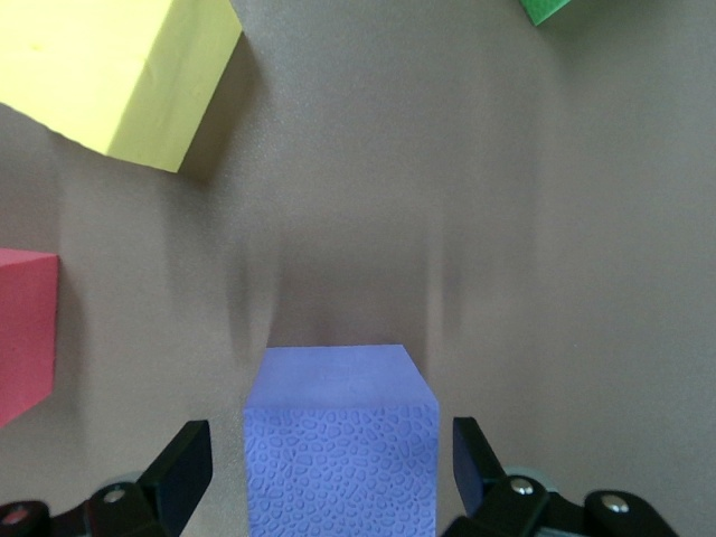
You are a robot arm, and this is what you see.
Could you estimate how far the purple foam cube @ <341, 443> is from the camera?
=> 13.0 cm
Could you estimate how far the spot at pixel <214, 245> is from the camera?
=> 17.8 cm
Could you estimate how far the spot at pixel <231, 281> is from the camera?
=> 18.1 cm
